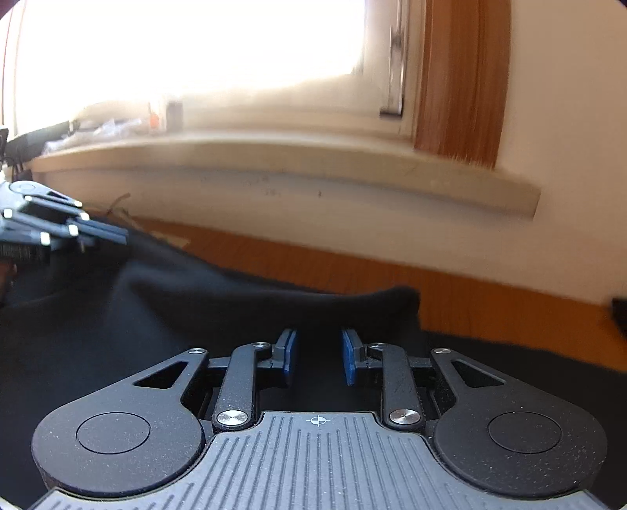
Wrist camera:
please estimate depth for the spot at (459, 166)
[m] roughly 0.219 m
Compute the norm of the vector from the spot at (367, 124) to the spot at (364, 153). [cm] roughly 13.3 cm
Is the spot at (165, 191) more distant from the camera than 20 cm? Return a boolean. true
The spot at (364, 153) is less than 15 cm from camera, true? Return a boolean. false
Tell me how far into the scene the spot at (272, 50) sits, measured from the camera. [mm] roughly 329 mm
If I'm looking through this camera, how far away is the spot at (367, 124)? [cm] roughly 33.7 cm
